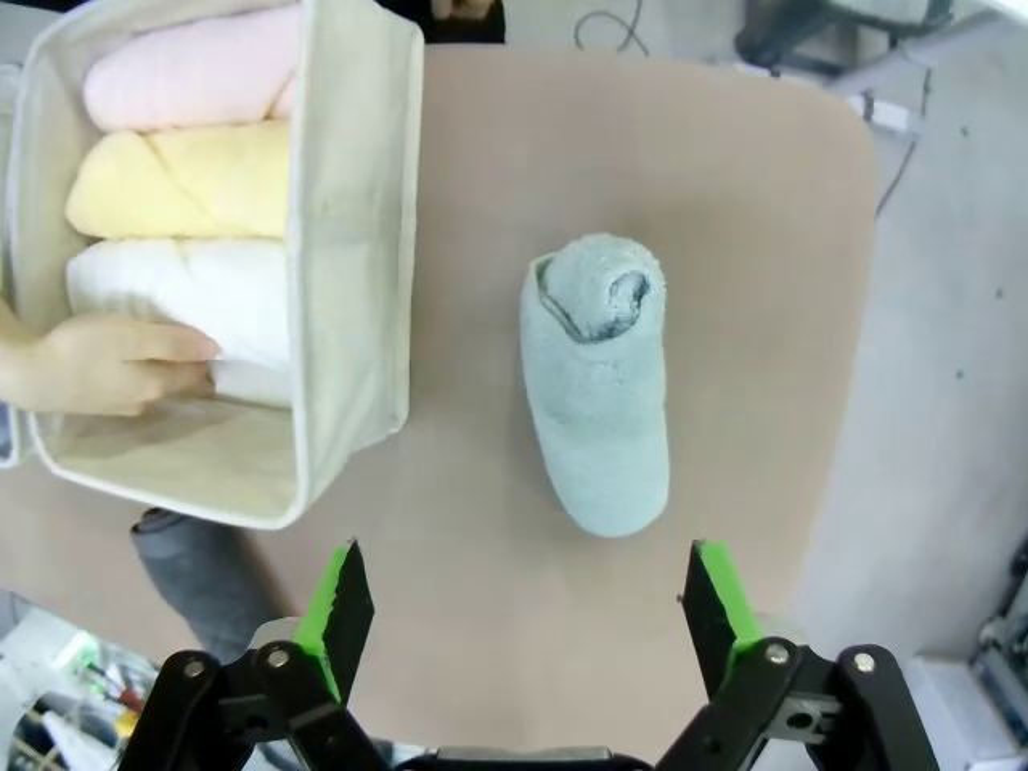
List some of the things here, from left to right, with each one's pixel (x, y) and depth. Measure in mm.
1. dark gray rolled towel: [208, 572]; 393 mm
2. yellow rolled towel: [228, 182]; 286 mm
3. pink rolled towel: [241, 68]; 261 mm
4. beige fabric storage bin: [357, 114]; 251 mm
5. light blue rolled towel: [593, 309]; 159 mm

